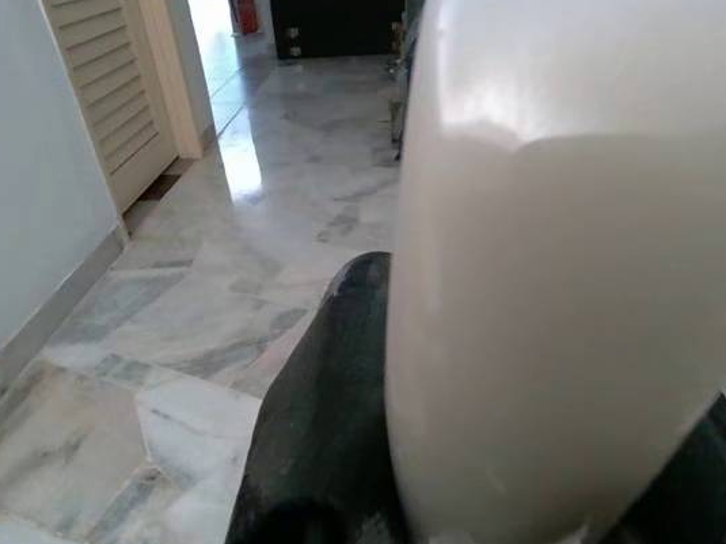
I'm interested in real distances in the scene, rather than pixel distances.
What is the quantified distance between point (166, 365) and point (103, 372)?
138mm

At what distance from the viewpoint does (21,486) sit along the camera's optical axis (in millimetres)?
1010

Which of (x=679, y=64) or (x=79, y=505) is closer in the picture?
(x=679, y=64)

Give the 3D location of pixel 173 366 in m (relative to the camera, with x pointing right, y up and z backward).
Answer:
(-0.418, -0.210, -1.229)

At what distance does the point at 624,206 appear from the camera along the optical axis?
6.0 centimetres

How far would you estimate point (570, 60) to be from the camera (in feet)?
0.199

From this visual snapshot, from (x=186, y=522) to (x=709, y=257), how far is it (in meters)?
1.020

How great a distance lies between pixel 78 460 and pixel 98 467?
0.156ft

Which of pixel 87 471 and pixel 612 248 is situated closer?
pixel 612 248

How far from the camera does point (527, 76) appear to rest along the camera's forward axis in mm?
62

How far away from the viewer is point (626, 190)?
2.33 inches

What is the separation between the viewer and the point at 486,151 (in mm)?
62

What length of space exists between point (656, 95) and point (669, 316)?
25mm

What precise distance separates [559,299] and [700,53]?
0.101 feet

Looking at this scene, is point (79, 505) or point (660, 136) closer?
point (660, 136)

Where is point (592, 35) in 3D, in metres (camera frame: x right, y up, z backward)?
(0.026, 0.026, -0.060)

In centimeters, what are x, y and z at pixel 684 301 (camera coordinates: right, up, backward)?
(3.7, -0.3, -6.2)

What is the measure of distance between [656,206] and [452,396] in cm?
3.2

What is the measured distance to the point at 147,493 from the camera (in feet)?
3.214

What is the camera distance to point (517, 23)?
0.062m

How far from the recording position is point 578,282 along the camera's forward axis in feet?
0.204
